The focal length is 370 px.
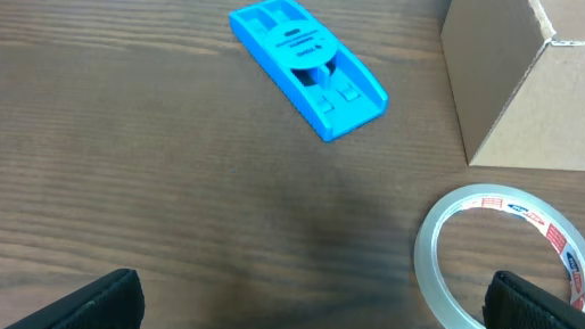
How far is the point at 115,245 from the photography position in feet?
0.694

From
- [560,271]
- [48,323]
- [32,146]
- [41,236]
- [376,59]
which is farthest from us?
[376,59]

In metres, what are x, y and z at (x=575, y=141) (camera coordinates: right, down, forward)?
(0.167, -0.013, 0.208)

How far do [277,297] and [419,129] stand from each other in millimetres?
146

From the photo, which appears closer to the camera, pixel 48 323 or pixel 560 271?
pixel 48 323

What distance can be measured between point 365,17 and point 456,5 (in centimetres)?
8.4

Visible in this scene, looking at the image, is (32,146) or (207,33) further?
(207,33)

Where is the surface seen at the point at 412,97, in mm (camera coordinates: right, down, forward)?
(89, -49, 268)

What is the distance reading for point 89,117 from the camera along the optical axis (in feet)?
0.874

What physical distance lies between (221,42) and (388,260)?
218mm

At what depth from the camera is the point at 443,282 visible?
18.4cm

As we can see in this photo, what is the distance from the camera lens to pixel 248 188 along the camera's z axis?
0.229 metres

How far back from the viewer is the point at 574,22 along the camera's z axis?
0.282 metres

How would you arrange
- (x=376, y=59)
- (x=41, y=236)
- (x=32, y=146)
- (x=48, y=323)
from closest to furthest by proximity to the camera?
(x=48, y=323), (x=41, y=236), (x=32, y=146), (x=376, y=59)

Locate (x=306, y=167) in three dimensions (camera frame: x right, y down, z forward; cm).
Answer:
(0.9, 0.2, 23.6)

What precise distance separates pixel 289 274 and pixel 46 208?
151 millimetres

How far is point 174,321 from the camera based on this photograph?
188 millimetres

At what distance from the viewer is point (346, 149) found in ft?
0.797

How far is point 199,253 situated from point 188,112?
10.7 cm

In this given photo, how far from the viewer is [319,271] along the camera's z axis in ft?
0.653

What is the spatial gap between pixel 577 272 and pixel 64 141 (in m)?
0.319

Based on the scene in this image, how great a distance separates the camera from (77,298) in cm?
7.8
